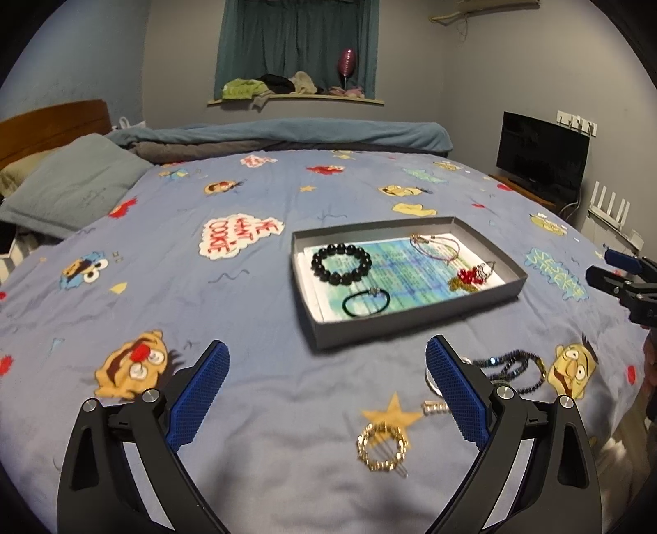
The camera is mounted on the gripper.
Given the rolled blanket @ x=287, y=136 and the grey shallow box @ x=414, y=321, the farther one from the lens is the rolled blanket.
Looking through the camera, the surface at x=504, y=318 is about 253 mm away.
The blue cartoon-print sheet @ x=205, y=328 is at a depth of 247 mm.
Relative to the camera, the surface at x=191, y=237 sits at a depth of 405 mm.
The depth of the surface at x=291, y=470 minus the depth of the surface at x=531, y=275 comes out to -191 mm.
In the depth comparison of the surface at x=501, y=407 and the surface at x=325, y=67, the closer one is the surface at x=501, y=407.
